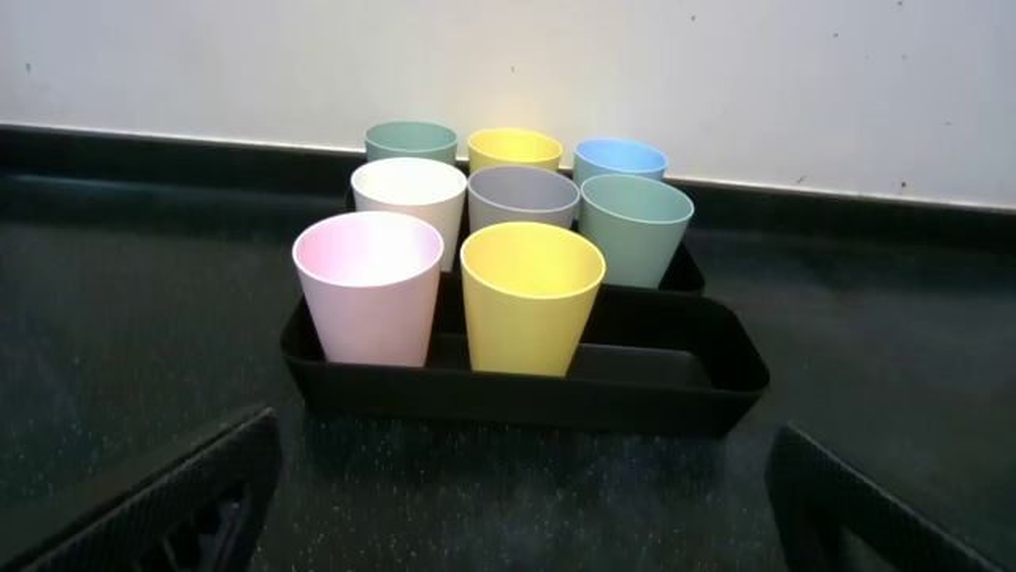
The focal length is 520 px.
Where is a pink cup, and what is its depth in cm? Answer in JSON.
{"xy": [365, 253], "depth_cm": 29.4}
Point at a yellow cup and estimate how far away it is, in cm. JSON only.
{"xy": [534, 267], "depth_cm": 29.4}
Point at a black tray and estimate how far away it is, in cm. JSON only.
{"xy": [696, 366], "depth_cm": 32.9}
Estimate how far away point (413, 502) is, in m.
0.236
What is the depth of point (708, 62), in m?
0.426
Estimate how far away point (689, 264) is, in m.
0.365
